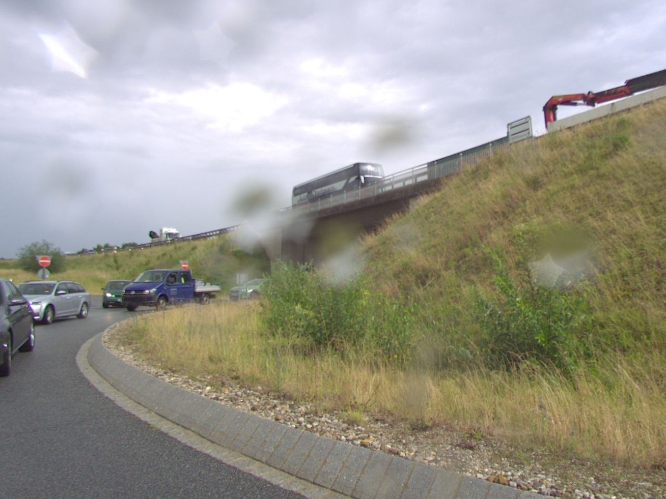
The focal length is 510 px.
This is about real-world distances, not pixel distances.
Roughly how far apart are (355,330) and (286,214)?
3905 centimetres

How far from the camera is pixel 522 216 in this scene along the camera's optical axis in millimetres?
12670

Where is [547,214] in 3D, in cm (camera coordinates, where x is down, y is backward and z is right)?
(-82, -1189, 520)

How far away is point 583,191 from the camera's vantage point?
39.1 feet

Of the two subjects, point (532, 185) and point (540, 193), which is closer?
point (540, 193)

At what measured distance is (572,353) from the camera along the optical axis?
21.8 ft

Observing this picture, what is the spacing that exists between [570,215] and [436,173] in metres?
16.6

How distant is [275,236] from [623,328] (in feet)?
146

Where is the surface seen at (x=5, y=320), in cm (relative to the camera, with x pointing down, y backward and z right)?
(102, -790, -478)

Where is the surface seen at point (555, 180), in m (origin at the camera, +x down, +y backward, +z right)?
(-1.83, -13.48, 6.10)

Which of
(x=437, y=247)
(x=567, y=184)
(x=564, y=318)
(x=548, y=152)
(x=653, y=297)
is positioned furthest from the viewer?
(x=548, y=152)

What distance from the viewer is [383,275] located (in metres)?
14.8

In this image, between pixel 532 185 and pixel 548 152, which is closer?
pixel 532 185

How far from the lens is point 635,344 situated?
624 centimetres

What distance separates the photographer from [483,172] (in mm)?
19496

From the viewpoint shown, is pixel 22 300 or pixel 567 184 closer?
pixel 22 300

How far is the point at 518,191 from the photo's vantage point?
45.5ft

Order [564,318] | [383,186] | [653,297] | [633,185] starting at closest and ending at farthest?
[564,318] → [653,297] → [633,185] → [383,186]

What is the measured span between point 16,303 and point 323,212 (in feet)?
103

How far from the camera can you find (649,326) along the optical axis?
21.0 ft

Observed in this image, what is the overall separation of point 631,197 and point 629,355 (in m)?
5.47

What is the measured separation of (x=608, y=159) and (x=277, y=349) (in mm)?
9763

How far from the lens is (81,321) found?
745 inches
